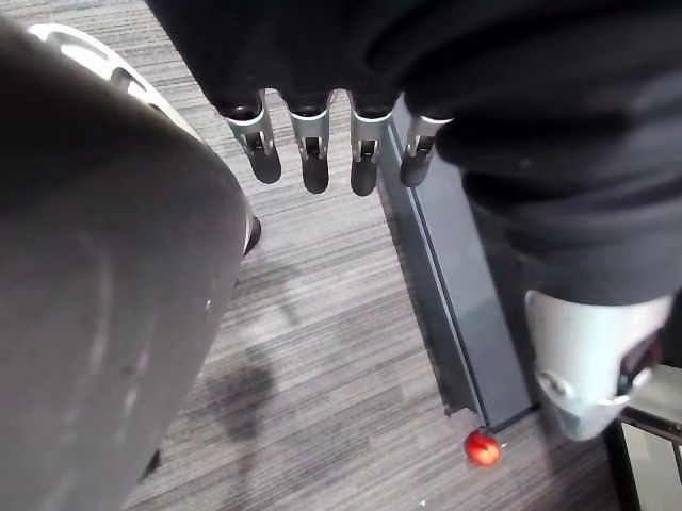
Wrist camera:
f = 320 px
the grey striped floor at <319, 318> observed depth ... 58.9 centimetres.
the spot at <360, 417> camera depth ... 59.4 centimetres.
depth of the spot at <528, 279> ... 7.9 centimetres.
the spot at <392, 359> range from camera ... 61.6 centimetres.
